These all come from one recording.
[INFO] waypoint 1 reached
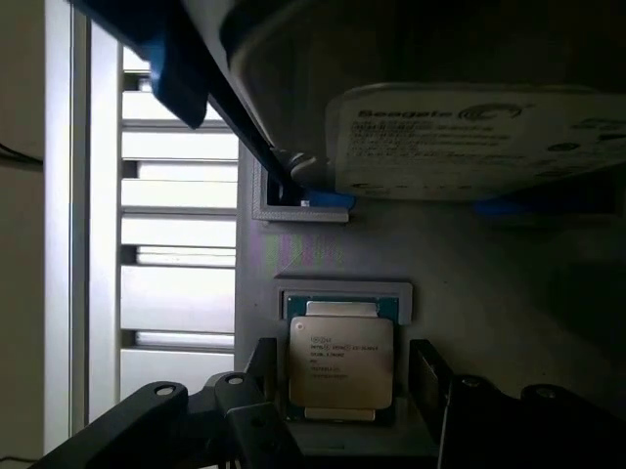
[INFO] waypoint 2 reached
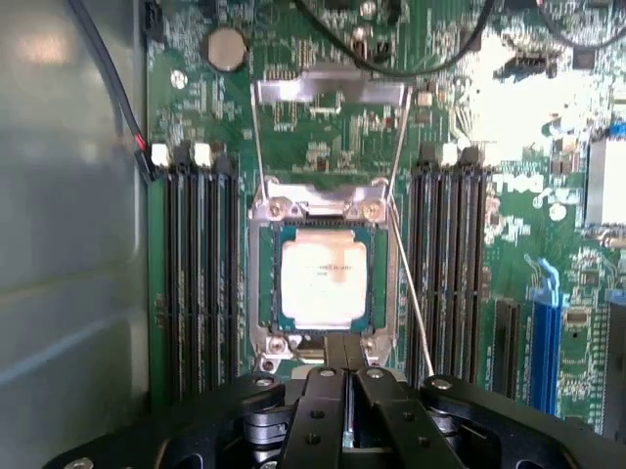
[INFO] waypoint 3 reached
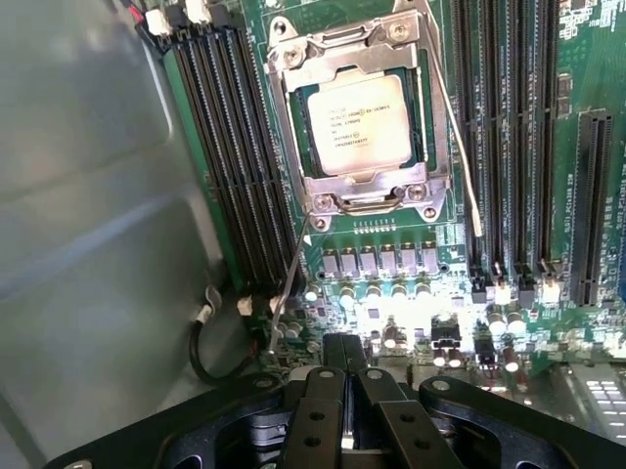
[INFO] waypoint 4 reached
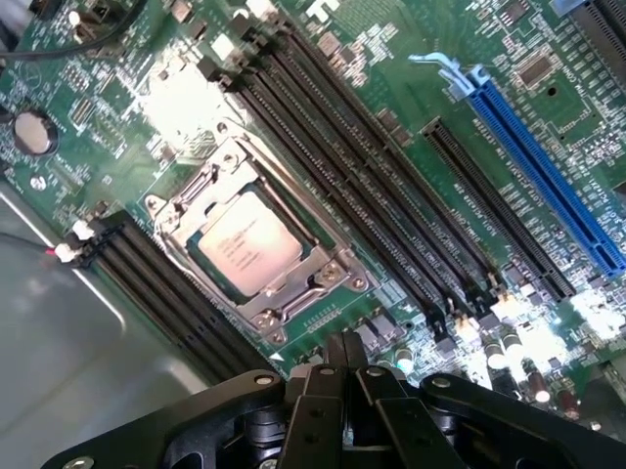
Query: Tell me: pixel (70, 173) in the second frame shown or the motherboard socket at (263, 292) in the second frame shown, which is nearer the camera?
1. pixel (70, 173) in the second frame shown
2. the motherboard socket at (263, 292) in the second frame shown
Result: 1.
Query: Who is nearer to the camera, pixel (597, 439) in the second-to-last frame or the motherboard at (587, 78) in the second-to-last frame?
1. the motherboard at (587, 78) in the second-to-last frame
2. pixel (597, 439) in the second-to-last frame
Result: 2.
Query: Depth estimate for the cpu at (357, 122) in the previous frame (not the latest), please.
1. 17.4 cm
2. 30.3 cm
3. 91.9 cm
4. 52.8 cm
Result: 1.
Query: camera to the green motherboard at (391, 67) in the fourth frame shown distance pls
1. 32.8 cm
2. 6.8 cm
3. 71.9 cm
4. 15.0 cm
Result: 4.
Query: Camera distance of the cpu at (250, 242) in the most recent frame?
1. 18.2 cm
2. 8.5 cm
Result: 1.
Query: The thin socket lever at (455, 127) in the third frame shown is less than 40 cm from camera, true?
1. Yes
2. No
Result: 1.
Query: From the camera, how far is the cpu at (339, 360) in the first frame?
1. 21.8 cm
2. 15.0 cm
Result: 2.
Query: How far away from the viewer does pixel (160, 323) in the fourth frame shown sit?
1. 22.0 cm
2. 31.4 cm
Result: 1.
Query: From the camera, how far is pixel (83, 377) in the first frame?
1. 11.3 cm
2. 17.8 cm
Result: 2.
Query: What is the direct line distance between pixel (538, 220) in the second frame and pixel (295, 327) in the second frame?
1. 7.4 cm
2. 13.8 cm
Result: 2.
